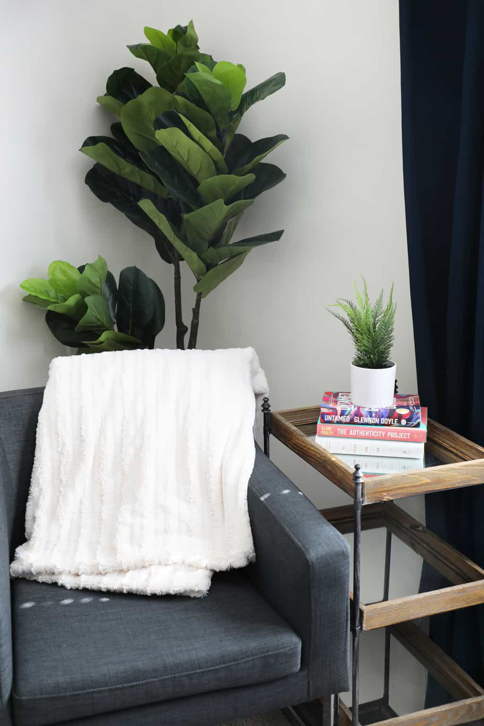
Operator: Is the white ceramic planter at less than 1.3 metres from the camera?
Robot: No.
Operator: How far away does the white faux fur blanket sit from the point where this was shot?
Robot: 2.19 metres.
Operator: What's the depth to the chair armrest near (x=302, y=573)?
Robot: 1.93 metres.
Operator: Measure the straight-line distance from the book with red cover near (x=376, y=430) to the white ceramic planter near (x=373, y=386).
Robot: 0.10 metres.
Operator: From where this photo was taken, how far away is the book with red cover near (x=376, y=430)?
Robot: 2.20 metres.
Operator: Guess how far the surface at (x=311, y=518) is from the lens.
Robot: 2.00 metres.
